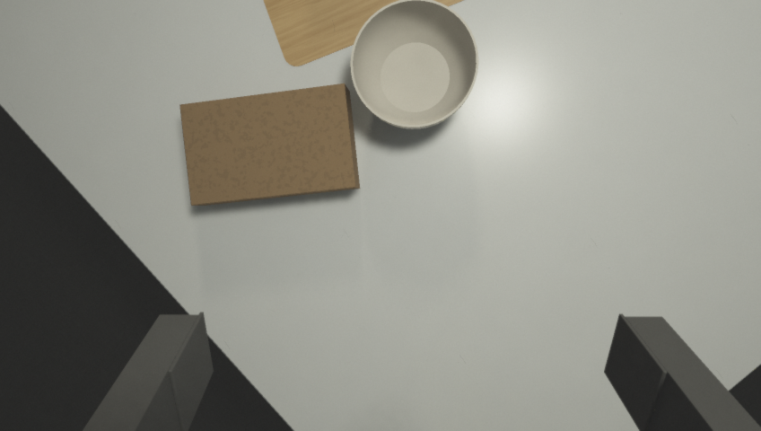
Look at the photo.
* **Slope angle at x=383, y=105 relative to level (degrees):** 50 degrees
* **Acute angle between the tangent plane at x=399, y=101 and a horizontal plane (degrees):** 0 degrees
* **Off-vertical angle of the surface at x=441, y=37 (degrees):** 37 degrees
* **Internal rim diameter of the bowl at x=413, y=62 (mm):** 95 mm
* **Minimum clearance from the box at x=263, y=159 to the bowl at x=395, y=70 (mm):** 11 mm
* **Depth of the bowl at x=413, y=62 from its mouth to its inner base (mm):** 44 mm
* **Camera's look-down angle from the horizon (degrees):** 85 degrees
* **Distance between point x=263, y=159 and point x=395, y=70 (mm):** 136 mm
